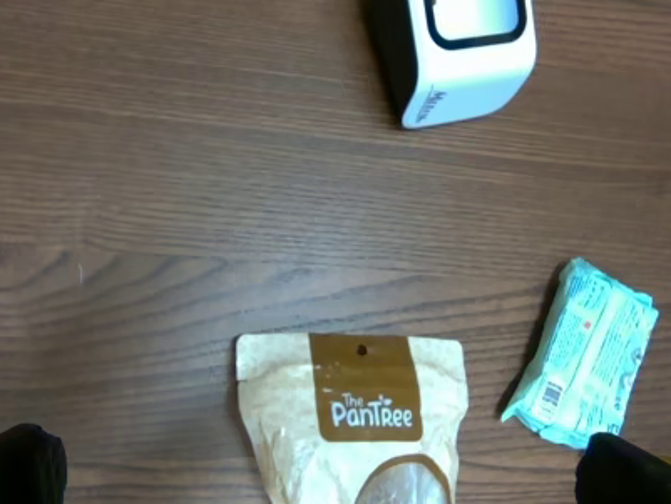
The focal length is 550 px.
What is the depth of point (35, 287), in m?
0.32
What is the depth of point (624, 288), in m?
0.38
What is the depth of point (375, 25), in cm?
38.6
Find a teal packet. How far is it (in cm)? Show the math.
Location: (573, 394)
Endpoints: (554, 440), (619, 283)
Apparent size = √((619 − 554)² + (440 − 283)²) = 170 px
True size ≈ 11.8 cm
Distance from the camera = focal length × true size / apparent size = 550 × 11.8 / 170 = 38.2 cm
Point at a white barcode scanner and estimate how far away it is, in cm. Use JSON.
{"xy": [450, 20], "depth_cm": 33.2}
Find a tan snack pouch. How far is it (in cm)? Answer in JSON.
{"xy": [353, 399], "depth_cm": 31.5}
